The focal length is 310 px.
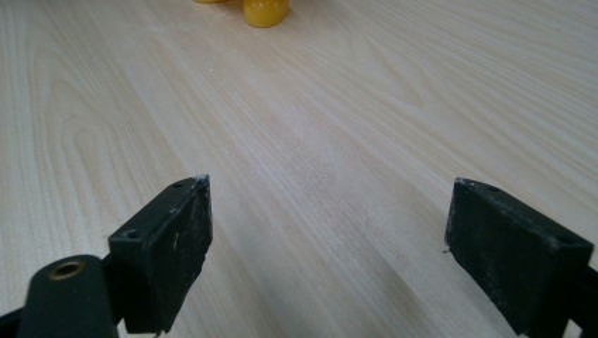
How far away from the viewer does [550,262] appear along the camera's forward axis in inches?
2.42

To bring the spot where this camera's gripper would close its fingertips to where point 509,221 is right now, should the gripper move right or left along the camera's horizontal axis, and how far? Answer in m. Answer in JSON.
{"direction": "right", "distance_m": 0.041}

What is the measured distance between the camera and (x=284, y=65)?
0.652ft

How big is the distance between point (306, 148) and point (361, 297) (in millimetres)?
76

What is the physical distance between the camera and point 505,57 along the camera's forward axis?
20.7 cm

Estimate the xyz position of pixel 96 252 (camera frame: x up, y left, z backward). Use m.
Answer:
(-0.035, 0.084, -0.126)

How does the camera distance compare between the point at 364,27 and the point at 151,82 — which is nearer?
the point at 151,82

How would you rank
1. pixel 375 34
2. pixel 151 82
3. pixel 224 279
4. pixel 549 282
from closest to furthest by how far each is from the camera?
pixel 549 282
pixel 224 279
pixel 151 82
pixel 375 34

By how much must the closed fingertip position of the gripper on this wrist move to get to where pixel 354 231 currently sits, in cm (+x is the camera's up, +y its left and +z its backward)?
(-2.1, -1.6, -2.1)

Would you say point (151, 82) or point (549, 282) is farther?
point (151, 82)

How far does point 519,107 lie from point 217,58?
0.188 meters

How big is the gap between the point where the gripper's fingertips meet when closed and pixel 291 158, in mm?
47

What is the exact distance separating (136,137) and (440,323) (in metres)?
0.165

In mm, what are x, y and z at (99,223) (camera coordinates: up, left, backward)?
(-24, 88, -134)

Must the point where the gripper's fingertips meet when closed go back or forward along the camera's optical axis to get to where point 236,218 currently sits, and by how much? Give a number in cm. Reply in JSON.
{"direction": "forward", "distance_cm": 2.4}

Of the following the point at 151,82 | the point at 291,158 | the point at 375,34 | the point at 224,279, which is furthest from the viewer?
the point at 375,34

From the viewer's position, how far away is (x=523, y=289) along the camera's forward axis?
0.068m

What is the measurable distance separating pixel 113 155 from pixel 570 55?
293 millimetres

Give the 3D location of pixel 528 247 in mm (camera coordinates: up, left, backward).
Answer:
(-17, -50, -66)

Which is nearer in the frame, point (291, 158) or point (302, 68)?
point (291, 158)

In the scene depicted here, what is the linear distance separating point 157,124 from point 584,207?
216 millimetres

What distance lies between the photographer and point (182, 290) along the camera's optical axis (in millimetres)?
76

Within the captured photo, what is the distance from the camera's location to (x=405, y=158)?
0.156m

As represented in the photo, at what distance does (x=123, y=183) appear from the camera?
0.478ft

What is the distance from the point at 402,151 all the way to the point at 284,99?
0.240ft

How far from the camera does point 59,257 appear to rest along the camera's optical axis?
4.93 inches

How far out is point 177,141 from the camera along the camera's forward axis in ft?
0.529
